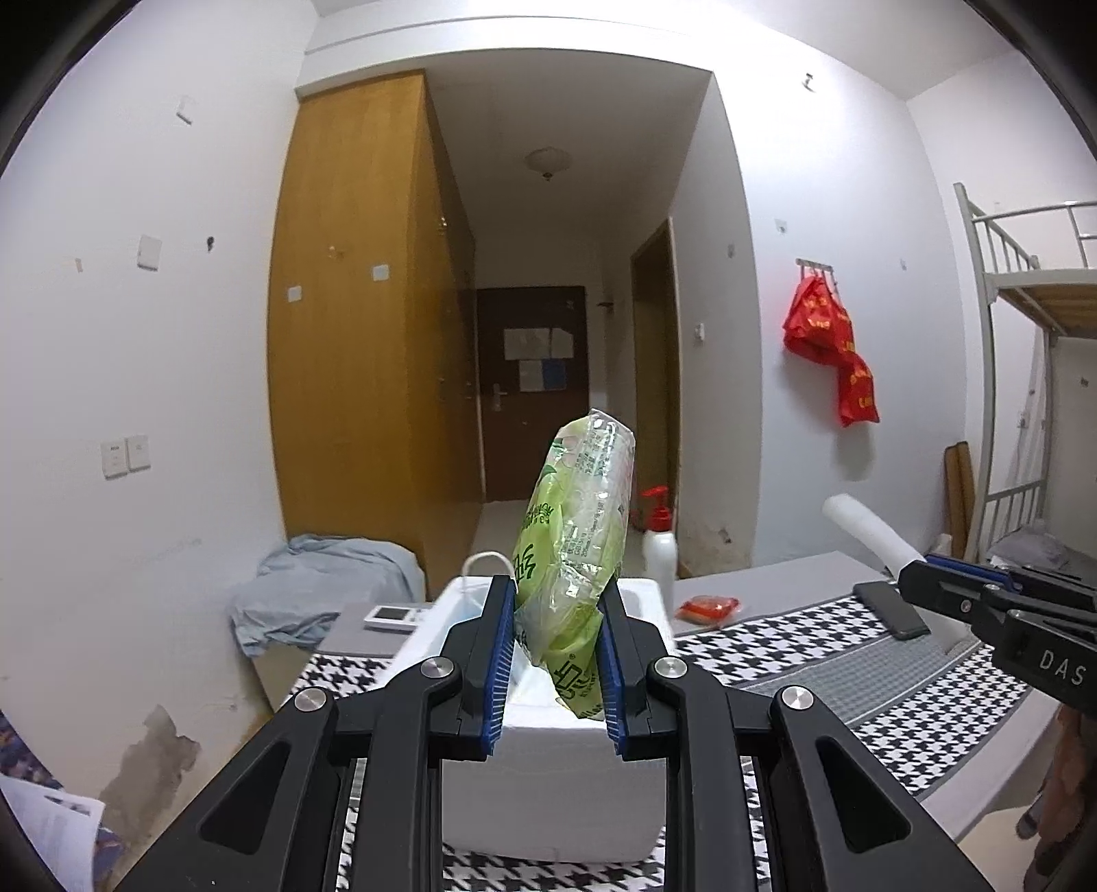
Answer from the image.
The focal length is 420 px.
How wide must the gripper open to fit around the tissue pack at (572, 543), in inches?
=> 1.2
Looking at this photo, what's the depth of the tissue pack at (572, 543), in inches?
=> 4.5
